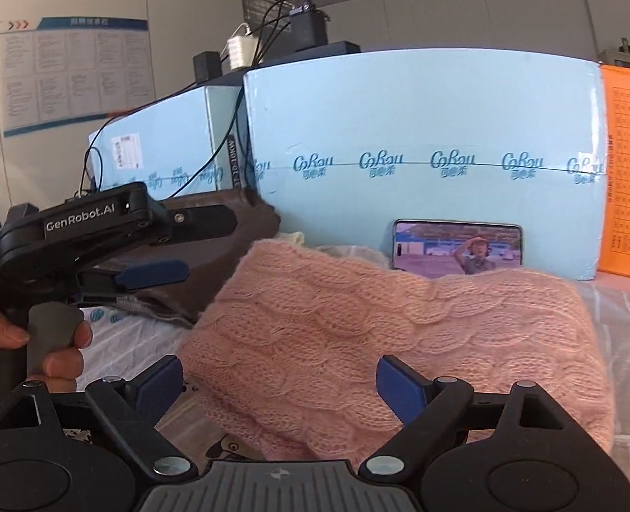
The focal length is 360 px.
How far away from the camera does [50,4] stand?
1469 millimetres

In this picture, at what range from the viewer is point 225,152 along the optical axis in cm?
54.7

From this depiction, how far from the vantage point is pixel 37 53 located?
1.51 metres

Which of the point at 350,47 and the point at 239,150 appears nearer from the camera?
the point at 350,47

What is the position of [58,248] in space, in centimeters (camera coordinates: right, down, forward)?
(-11.3, -0.5, 13.3)

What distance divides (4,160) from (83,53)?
2.984 ft

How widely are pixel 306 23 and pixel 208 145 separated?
24.6 centimetres

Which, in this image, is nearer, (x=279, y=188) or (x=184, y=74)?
(x=279, y=188)

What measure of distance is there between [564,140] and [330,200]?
0.32 metres

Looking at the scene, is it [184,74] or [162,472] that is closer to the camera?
[162,472]

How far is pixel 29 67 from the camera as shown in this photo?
4.877ft

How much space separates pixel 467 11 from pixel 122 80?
139.65 inches

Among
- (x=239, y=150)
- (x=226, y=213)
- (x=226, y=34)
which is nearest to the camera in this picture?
(x=226, y=213)

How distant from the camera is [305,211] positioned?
488 mm

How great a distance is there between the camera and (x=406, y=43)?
3.58 m

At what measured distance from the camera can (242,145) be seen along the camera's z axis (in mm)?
571

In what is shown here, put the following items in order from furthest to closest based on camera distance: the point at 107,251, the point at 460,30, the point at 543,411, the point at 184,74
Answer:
the point at 460,30 > the point at 184,74 > the point at 107,251 > the point at 543,411

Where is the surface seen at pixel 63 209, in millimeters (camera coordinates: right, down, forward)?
(-109, -22, 131)

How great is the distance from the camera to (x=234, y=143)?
559 millimetres

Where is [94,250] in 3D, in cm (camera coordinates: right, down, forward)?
(-10.3, -0.4, 14.9)

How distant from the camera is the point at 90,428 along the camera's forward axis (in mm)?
64

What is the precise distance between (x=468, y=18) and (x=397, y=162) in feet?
13.23

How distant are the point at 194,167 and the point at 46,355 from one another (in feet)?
1.51
